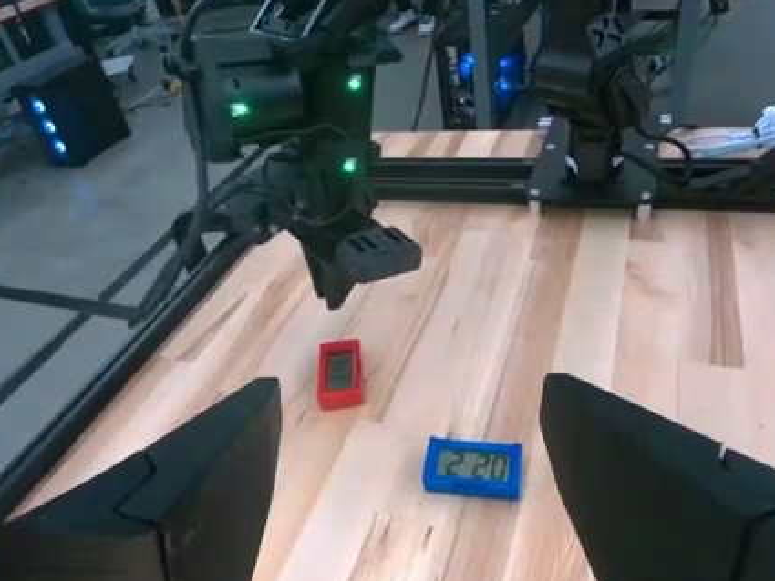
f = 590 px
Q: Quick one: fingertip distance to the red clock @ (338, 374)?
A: 38.2 cm
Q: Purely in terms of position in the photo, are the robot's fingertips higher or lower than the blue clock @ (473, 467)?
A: higher
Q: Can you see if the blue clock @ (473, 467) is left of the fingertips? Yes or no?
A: no
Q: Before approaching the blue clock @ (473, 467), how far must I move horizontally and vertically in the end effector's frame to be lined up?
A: 6.1 cm to the right; 18.3 cm down
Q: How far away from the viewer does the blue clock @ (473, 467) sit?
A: 39.2 cm
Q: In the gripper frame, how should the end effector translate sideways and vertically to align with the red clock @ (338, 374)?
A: 3.4 cm to the left; 16.9 cm down
